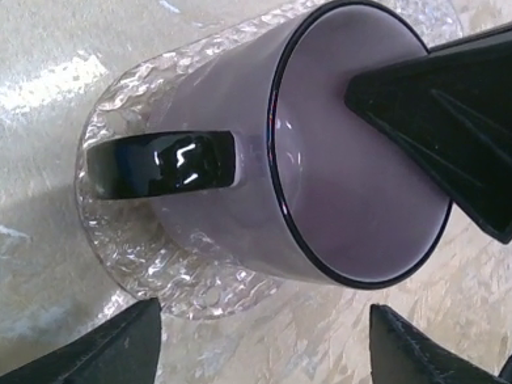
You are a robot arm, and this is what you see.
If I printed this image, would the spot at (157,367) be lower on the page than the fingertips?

Yes.

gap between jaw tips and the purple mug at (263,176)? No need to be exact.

4 centimeters.

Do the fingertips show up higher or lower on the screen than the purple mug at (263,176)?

Lower.

